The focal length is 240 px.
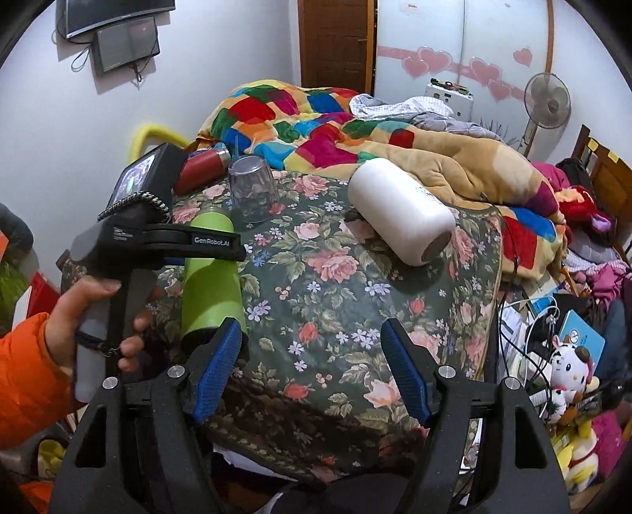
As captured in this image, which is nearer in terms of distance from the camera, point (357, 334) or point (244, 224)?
point (357, 334)

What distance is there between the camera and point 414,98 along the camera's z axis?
80.2 cm

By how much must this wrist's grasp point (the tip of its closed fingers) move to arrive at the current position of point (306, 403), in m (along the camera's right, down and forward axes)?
(-0.003, 0.097, 0.072)

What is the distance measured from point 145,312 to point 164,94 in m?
1.578

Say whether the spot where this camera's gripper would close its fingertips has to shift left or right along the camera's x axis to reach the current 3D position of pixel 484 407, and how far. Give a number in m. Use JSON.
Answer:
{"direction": "right", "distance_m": 0.059}

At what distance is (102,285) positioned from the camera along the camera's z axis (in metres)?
0.117

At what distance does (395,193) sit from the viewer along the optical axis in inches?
9.93

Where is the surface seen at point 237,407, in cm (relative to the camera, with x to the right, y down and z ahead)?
(-10.7, 22.1, 31.0)

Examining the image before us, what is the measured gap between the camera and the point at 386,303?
0.842ft

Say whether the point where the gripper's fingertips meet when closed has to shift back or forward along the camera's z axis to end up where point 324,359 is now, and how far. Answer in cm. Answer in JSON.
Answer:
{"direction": "forward", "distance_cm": 9.5}

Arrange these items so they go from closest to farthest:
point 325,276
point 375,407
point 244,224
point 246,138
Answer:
point 375,407, point 325,276, point 244,224, point 246,138

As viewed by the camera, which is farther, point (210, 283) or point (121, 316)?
point (210, 283)

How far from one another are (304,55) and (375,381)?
307.7 cm

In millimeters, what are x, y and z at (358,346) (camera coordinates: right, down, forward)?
(49, 84, 230)

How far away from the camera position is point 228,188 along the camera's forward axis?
0.413m

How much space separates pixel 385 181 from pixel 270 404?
28.1cm

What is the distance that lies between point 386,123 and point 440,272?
0.646 m

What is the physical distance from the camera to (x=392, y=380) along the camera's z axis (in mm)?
204

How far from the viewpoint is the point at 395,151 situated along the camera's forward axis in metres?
0.619

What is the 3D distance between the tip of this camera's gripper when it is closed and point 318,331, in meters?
0.119

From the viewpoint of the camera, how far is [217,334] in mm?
100

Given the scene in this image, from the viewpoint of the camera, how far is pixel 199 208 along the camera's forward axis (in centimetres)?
38.6

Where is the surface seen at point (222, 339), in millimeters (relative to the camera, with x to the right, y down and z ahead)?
(-37, 33, 96)

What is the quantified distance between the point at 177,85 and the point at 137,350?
1681 mm

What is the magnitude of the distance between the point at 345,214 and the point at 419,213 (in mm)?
134

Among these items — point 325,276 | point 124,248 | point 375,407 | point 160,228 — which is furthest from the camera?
point 325,276

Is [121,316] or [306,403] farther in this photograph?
[306,403]
